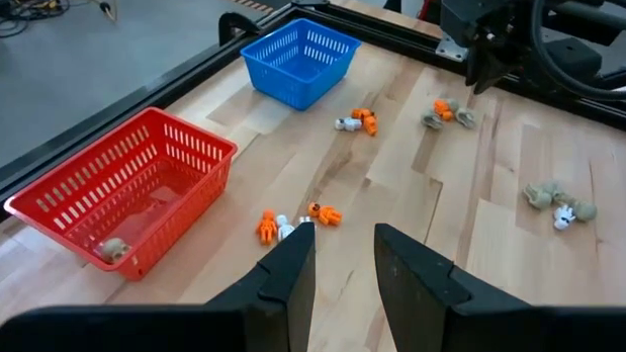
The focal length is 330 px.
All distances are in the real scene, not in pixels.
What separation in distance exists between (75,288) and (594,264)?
500 mm

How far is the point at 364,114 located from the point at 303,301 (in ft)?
1.276

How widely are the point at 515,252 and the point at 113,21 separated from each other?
273.4 centimetres

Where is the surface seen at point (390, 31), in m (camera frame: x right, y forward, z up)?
(0.152, 0.636, 0.280)

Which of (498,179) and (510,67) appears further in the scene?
(498,179)

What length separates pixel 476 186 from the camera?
39.8 cm

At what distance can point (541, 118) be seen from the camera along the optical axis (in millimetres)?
511

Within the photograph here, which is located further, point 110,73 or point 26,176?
point 110,73

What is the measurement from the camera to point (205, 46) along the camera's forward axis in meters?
2.169

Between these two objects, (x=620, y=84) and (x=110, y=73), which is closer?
(x=620, y=84)

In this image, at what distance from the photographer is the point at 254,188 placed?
0.359 m

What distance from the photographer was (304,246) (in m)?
0.085

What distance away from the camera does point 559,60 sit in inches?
11.26

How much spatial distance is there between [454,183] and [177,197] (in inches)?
12.52

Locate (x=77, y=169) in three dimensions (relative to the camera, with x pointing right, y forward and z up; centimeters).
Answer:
(-20.9, 29.0, 0.6)

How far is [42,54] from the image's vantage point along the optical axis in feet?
6.326

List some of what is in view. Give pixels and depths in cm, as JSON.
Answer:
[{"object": "red basket", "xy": [51, 201], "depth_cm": 27.7}]

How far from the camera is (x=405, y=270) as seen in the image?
3.06 inches
